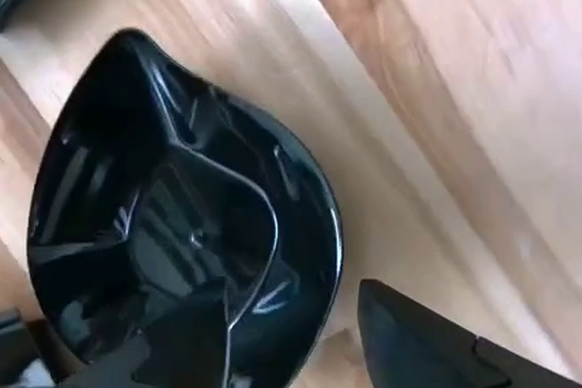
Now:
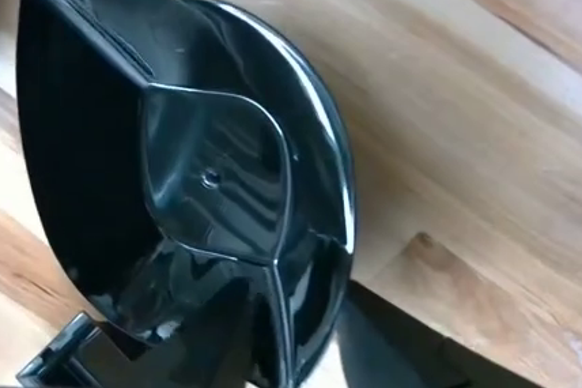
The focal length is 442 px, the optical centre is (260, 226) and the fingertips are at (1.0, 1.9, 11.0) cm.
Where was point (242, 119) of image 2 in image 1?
[246, 202]
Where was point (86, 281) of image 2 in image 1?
[55, 288]
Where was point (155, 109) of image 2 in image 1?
[174, 164]
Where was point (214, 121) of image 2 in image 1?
[221, 194]
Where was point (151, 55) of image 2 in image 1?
[194, 126]
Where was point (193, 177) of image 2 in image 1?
[182, 232]
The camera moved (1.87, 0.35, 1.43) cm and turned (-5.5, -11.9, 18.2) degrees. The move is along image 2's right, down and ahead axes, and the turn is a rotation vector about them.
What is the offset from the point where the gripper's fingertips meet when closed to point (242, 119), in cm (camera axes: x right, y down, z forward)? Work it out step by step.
Match in image 1: (246, 202)
Lens distortion: small
Corrected for the turn = (246, 202) rotated by (5.5, 11.9, -18.2) degrees = (324, 150)
Parallax in x = 324 − 242 = 82 px
Pixels from centre = 324 − 260 = 64 px
Depth = (focal length × move right − pixels from centre × move ahead) / parallax = (442 × 1.87 − 64 × 1.43) / 82 = (826.54 − 91.52) / 82 = 735.02 / 82 = 9.0 cm
Right of the camera = (x − centre x) × depth / focal length = (242 − 260) × 9.0 / 442 = -0.4 cm
Down from the camera = (y − centre y) × depth / focal length = (119 − 226) × 9.0 / 442 = -2.2 cm
Offset = (right, down, depth) − fingertips = (-0.4, -2.2, 9.0) − (1.0, 1.9, 11.0) = (-1.4, -4.1, -2.0) cm
Between the fingers? no
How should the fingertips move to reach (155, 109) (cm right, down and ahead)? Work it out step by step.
Match in image 1: (174, 164)
Lens distortion: small
Corrected for the turn = (174, 164) rotated by (5.5, 11.9, -18.2) degrees = (243, 138)
Parallax in x = 243 − 155 = 88 px
Pixels from centre = 243 − 260 = -17 px
Depth = (focal length × move right − pixels from centre × move ahead) / parallax = (442 × 1.87 − (-17) × 1.43) / 88 = (826.54 − (-24.31)) / 88 = 850.85 / 88 = 9.7 cm
Right of the camera = (x − centre x) × depth / focal length = (155 − 260) × 9.7 / 442 = -2.3 cm
Down from the camera = (y − centre y) × depth / focal length = (109 − 226) × 9.7 / 442 = -2.6 cm
Offset = (right, down, depth) − fingertips = (-2.3, -2.6, 9.7) − (1.0, 1.9, 11.0) = (-3.3, -4.5, -1.3) cm
Between the fingers? no
